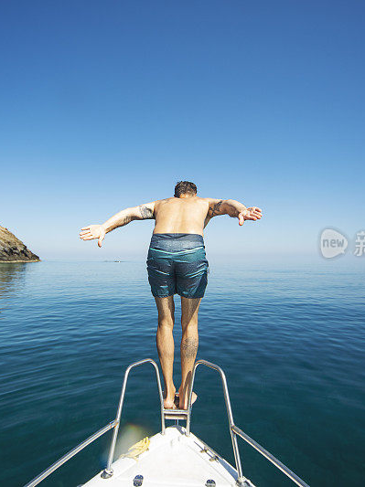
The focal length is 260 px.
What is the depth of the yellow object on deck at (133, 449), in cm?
263.7
